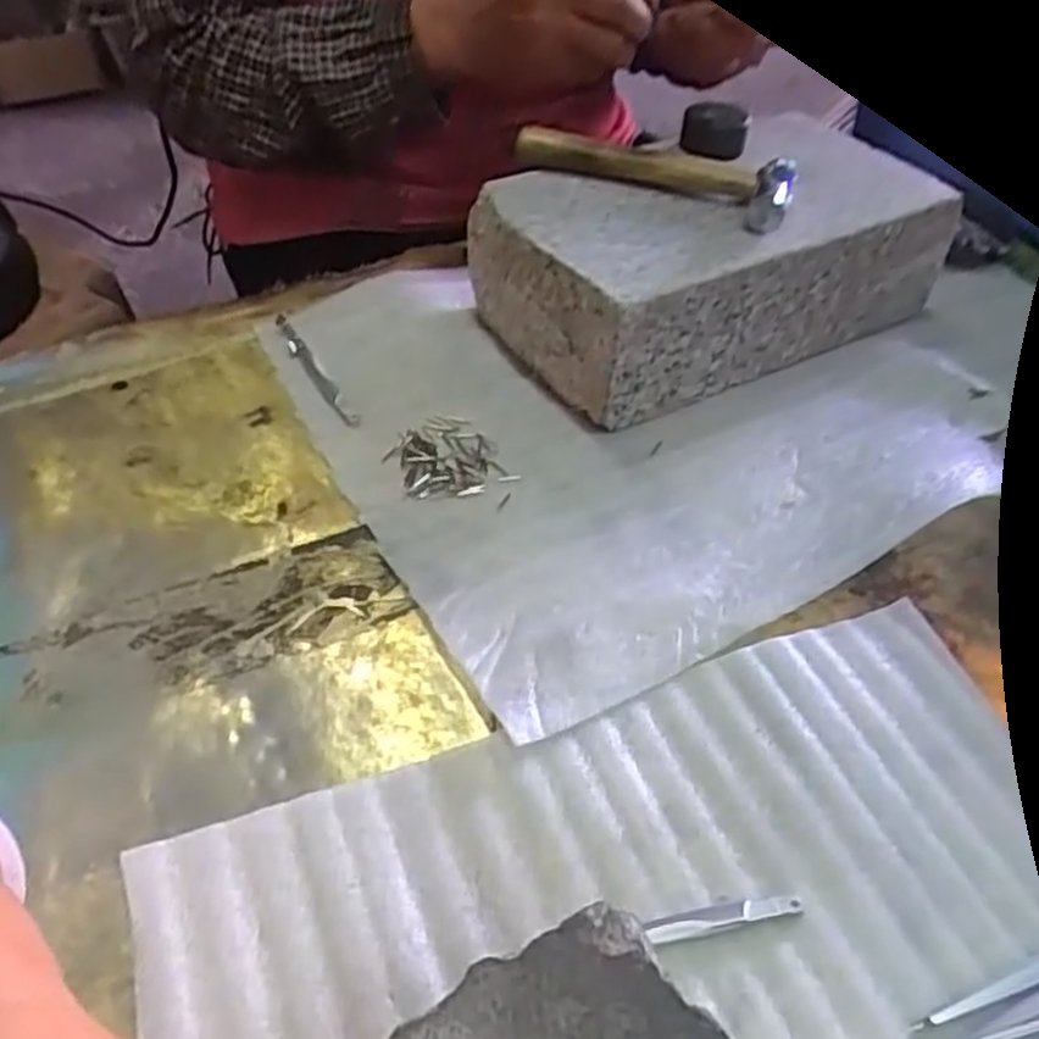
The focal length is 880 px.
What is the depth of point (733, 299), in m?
0.463
